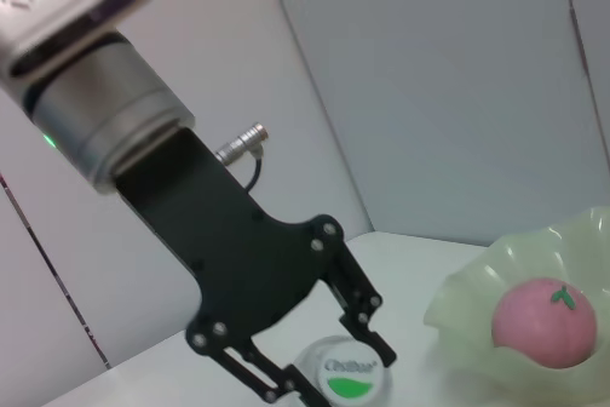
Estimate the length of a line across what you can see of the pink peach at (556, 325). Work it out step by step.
Physical span ≈ 6.4 cm
Edges: (500, 301), (594, 342)
Span in the image = sqrt((594 - 500)^2 + (342 - 301)^2) = 103 px
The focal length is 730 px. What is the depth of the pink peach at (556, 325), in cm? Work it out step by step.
Distance from the camera = focal length * physical span / span in the image = 730 * 6.4 / 103 = 45.4 cm
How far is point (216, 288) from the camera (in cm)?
32.8
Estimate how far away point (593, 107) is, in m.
0.56
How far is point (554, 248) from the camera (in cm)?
56.1
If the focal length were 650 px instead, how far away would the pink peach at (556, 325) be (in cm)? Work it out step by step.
Distance from the camera = focal length * physical span / span in the image = 650 * 6.4 / 103 = 40.4 cm
